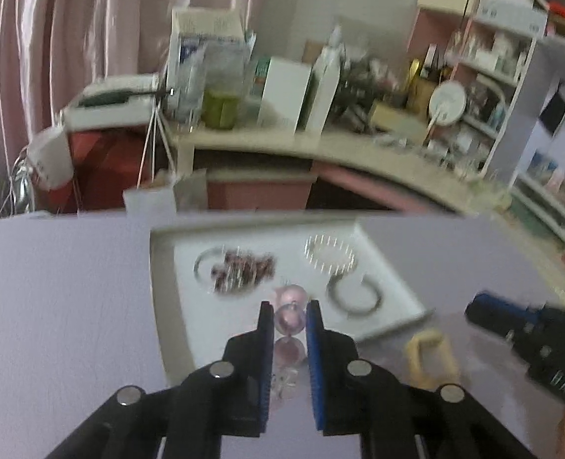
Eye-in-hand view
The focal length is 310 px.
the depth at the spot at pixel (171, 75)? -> roughly 0.670 metres
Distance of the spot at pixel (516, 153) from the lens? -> roughly 0.832 metres
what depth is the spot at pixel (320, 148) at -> roughly 0.767 metres
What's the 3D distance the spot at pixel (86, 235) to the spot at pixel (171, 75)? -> roughly 0.519 metres
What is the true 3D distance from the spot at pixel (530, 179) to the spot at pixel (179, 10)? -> roughly 1.155 metres
